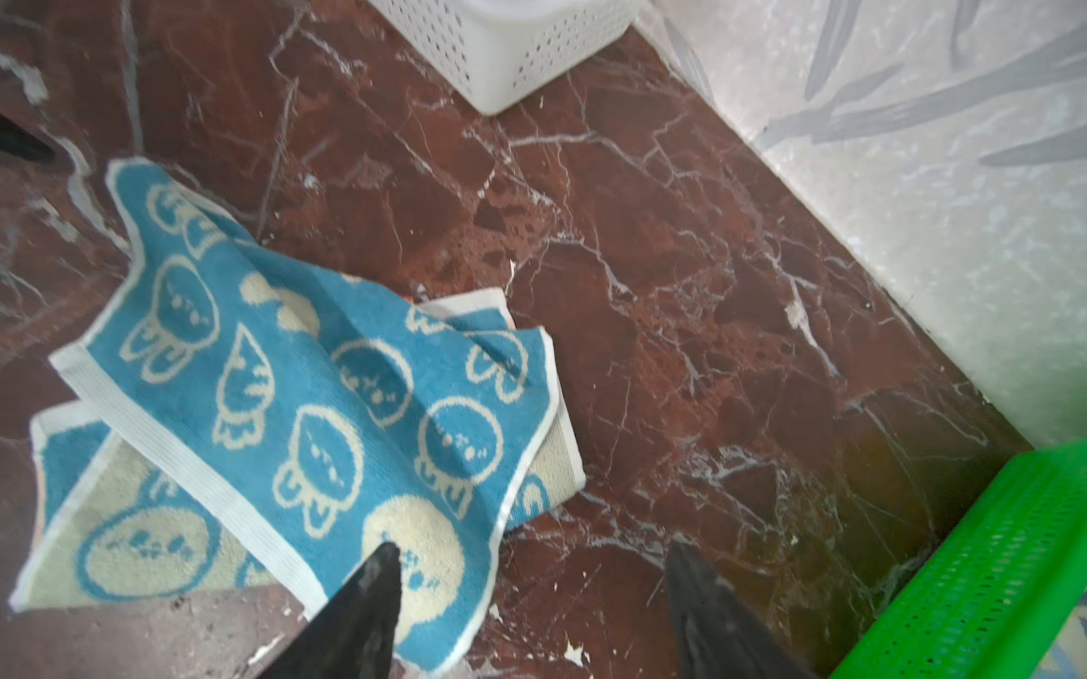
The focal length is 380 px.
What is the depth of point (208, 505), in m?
0.192
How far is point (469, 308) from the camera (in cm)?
26.3
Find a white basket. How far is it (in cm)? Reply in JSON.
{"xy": [500, 46], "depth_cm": 24.8}
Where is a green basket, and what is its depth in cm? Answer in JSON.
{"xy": [975, 618], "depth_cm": 19.9}
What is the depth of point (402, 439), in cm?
21.5
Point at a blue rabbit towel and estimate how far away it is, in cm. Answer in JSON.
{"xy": [349, 425], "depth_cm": 18.9}
